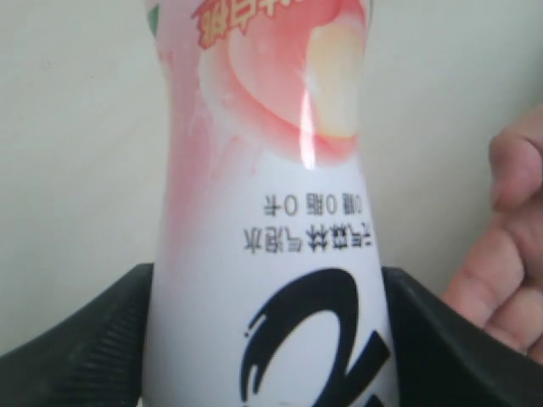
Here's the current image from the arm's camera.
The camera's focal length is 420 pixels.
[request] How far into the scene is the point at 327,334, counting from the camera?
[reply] about 8.0 cm
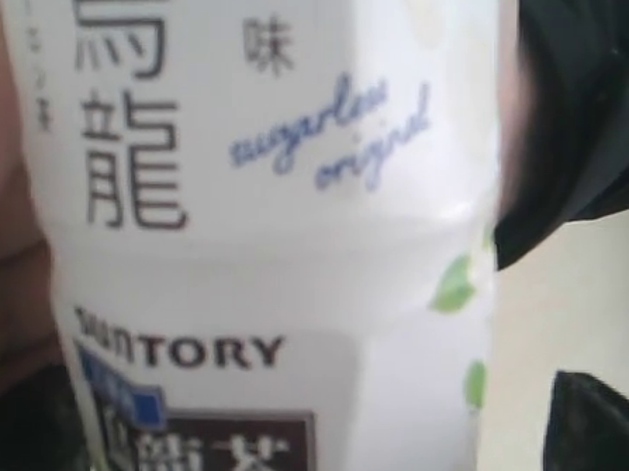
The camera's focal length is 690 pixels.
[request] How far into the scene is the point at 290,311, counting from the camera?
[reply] about 7.2 cm
